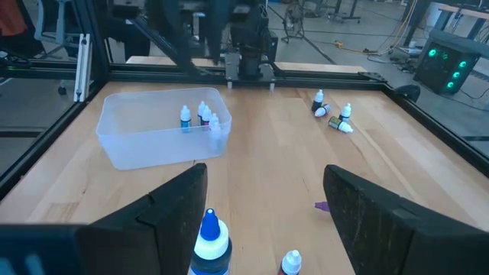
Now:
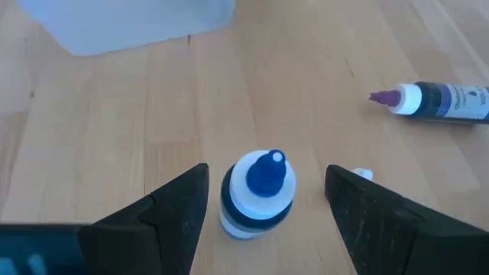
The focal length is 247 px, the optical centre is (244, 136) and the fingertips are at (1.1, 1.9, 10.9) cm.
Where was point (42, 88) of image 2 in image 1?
[91, 188]
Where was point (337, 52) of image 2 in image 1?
[295, 174]
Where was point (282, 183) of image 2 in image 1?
[219, 230]
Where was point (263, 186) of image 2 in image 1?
[208, 232]
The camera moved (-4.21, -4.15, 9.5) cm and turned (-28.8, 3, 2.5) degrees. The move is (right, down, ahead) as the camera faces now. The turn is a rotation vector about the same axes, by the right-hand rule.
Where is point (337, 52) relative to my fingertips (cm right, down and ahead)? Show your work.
Same point in image 1: (295, 174)
Lens distortion: small
Corrected for the turn = (295, 174) rotated by (28.8, -3, -2.5) degrees = (283, 44)
Disparity in x = 283 - 337 = -54 px
Pixels from centre = 283 - 244 = 39 px
Depth = (focal length · move right - pixels from centre · move ahead) / disparity = (247 · (-4.21) - 39 · 9.5) / (-54) = (-1039.87 - 370.5) / (-54) = -1410.37 / (-54) = 26.1 cm
Right of the camera = (x - centre x) · depth / focal length = (337 - 244) · 26.1 / 247 = 9.8 cm
Down from the camera = (y - centre y) · depth / focal length = (52 - 136) · 26.1 / 247 = -8.9 cm
From the fingertips = (right, down, depth) - fingertips = (9.8, -8.9, 26.1) - (1.1, 1.9, 10.9) = (8.7, -10.8, 15.2) cm
Between the fingers? no
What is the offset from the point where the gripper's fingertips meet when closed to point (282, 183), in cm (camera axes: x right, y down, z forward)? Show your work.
Same point in image 1: (219, 230)
Lens distortion: small
Corrected for the turn = (219, 230) rotated by (28.8, -3, -2.5) degrees = (209, 103)
Disparity in y = 103 - 183 = -80 px
Pixels from centre = 103 - 136 = -33 px
Depth = (focal length · move down - pixels from centre · move ahead) / disparity = (247 · (-4.15) - (-33) · 9.5) / (-80) = (-1025.05 - (-313.5)) / (-80) = -711.55 / (-80) = 8.9 cm
Right of the camera = (x - centre x) · depth / focal length = (282 - 244) · 8.9 / 247 = 1.4 cm
Down from the camera = (y - centre y) · depth / focal length = (183 - 136) · 8.9 / 247 = 1.7 cm
From the fingertips = (right, down, depth) - fingertips = (1.4, 1.7, 8.9) - (1.1, 1.9, 10.9) = (0.3, -0.2, -2.0) cm
Between the fingers? yes
